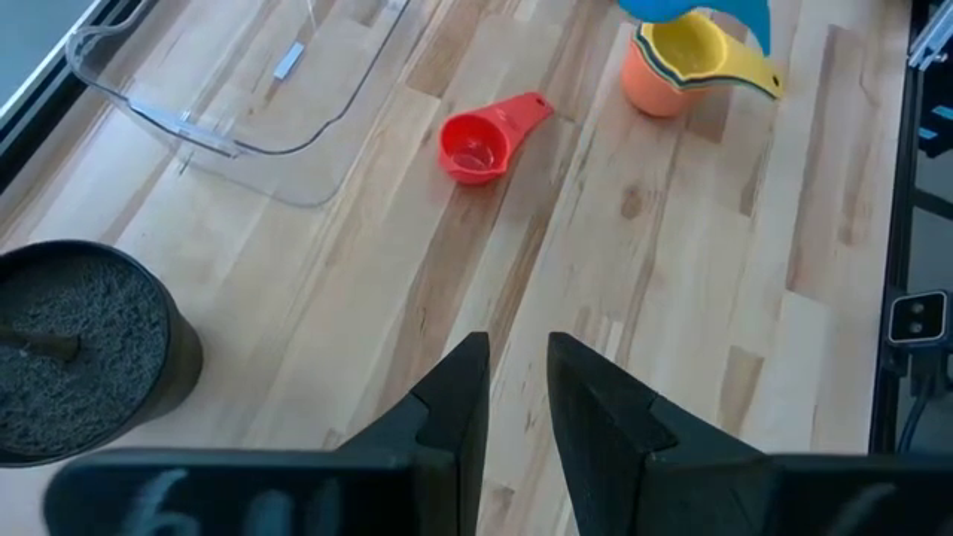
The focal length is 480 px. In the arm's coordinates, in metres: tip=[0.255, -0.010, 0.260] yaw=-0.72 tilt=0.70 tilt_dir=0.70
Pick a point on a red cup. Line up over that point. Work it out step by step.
Red cup: pixel (480, 145)
Going straight down, the gripper lands at: (451, 419)
Offset right in the picture ≈ 0.022 m
Offset up in the picture ≈ 0.232 m
Picture right, in the arm's axes = (cos(yaw), sin(yaw)) = (cos(-0.72), sin(-0.72)) = (0.752, -0.659)
Picture up, in the arm's axes = (-sin(yaw), cos(yaw)) = (0.659, 0.752)
Move = offset right × picture right + offset up × picture up = 0.022 × (0.752, -0.659) + 0.232 × (0.659, 0.752) = (0.169, 0.160) m
Target = tip + move = (0.255, -0.010) + (0.169, 0.160) = (0.424, 0.150) m
Distance to move = √(0.169² + 0.160²) = 0.233 m
Lined up to begin with (within 0.02 m)? 0.233 ≥ 0.02, so no
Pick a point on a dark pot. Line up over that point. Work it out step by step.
Dark pot: pixel (82, 335)
Going straight down, the gripper lands at: (451, 419)
Offset right in the picture ≈ -0.217 m
Offset up in the picture ≈ 0.041 m
Picture right, in the arm's axes = (cos(yaw), sin(yaw)) = (cos(-0.72), sin(-0.72)) = (0.752, -0.659)
Picture up, in the arm's axes = (-sin(yaw), cos(yaw)) = (0.659, 0.752)
Move = offset right × picture right + offset up × picture up = -0.217 × (0.752, -0.659) + 0.041 × (0.659, 0.752) = (-0.136, 0.174) m
Target = tip + move = (0.255, -0.010) + (-0.136, 0.174) = (0.119, 0.164) m
Distance to move = √((-0.136)² + 0.174²) = 0.221 m
Lined up to begin with (within 0.02 m)? 0.221 ≥ 0.02, so no
